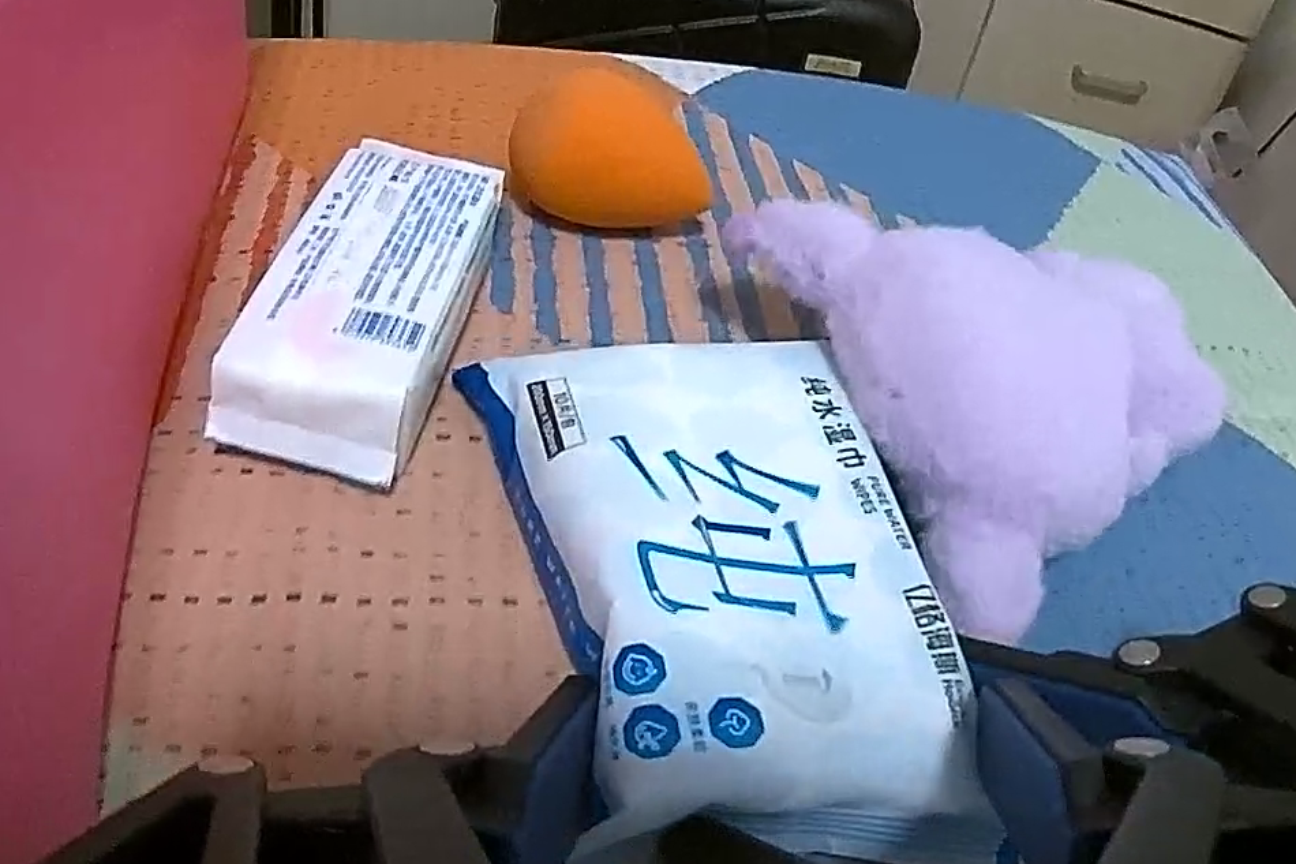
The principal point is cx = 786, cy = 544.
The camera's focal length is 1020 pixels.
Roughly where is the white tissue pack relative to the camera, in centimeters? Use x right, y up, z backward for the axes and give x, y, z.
(-8.4, 3.4, -18.7)

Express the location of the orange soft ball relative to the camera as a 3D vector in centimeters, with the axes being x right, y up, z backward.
(-4.3, 7.6, -23.6)

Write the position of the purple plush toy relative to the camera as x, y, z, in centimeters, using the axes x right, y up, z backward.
(4.0, 1.5, -19.5)

